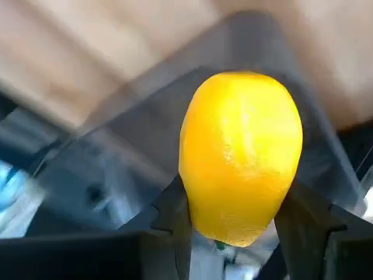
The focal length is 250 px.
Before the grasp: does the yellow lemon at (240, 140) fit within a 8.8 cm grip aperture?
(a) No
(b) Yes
b

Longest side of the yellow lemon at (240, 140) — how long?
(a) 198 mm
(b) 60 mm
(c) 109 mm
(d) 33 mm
b

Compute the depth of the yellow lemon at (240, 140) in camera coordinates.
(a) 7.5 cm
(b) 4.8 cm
a

